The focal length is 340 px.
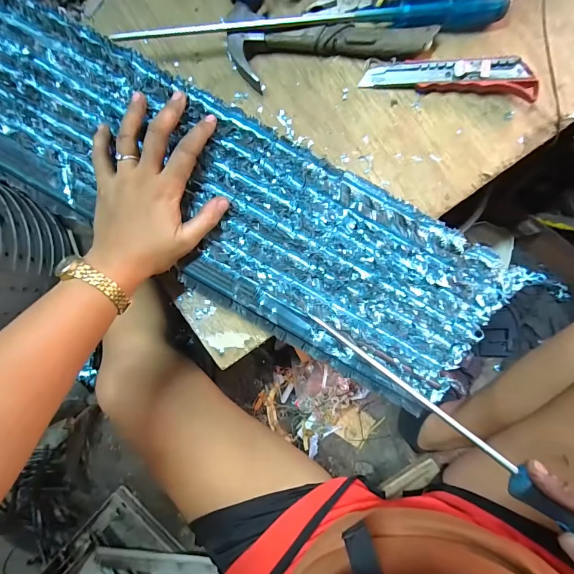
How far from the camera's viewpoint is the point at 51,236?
619 mm

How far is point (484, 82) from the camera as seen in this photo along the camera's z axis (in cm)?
33.4

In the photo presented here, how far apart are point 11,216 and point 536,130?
0.712 metres

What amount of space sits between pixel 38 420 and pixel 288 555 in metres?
0.322

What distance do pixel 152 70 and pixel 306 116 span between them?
152mm

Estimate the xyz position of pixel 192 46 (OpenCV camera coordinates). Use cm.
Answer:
(-10.3, -25.6, 36.9)

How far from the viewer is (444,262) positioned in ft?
1.062

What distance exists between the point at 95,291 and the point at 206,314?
12.0cm

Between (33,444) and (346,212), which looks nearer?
(33,444)

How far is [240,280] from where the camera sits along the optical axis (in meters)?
0.333

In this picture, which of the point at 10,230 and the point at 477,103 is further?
the point at 10,230

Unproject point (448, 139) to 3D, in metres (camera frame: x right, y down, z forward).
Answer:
(0.158, -0.145, 0.350)

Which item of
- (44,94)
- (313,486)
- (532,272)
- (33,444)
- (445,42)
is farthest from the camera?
(532,272)

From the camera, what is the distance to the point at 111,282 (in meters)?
0.276

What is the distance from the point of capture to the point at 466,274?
0.326 meters

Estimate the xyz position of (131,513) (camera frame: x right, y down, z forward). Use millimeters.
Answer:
(-313, 453, 660)

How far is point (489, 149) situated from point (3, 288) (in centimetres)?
68.2

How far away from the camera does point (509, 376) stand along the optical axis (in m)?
0.420

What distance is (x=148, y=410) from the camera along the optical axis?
1.347 feet

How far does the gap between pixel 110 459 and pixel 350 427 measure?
50.6cm

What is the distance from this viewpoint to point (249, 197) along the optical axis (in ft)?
1.070

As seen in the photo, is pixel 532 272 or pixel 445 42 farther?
pixel 532 272

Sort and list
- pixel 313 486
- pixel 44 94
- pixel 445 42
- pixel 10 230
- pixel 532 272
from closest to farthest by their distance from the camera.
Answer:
1. pixel 44 94
2. pixel 445 42
3. pixel 313 486
4. pixel 10 230
5. pixel 532 272
